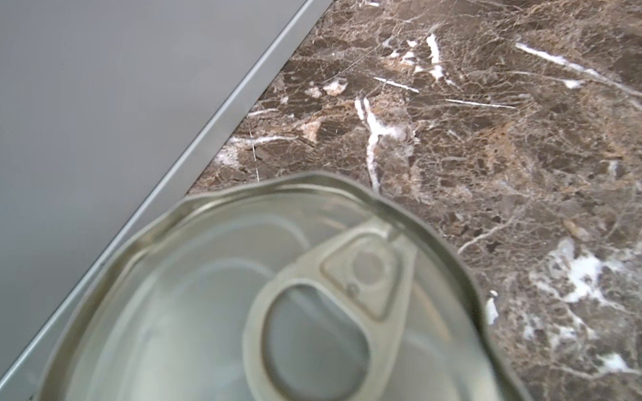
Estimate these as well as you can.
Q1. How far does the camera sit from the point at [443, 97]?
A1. The point at [443, 97] sits about 203 mm away.

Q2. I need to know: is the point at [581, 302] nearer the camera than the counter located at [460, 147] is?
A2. yep

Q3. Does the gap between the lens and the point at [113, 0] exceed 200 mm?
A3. nope

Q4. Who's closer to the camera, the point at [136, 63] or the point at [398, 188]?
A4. Going with the point at [136, 63].

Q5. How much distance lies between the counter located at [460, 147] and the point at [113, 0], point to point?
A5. About 178 mm apart.

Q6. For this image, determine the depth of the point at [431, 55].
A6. Depth: 217 mm.

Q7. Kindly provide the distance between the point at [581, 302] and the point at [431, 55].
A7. Approximately 156 mm.

